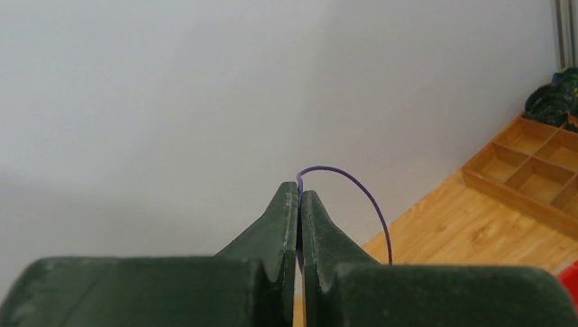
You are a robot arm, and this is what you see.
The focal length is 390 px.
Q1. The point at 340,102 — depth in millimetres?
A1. about 645 mm

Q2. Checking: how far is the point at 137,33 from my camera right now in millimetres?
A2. about 487 mm

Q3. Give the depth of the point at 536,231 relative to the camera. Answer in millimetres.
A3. about 646 mm

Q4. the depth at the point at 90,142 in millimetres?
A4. about 519 mm

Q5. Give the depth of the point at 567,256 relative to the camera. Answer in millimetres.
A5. about 595 mm

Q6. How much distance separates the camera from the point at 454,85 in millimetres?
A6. about 726 mm

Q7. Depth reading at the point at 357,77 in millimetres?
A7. about 640 mm

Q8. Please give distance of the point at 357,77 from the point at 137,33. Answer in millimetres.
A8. about 341 mm

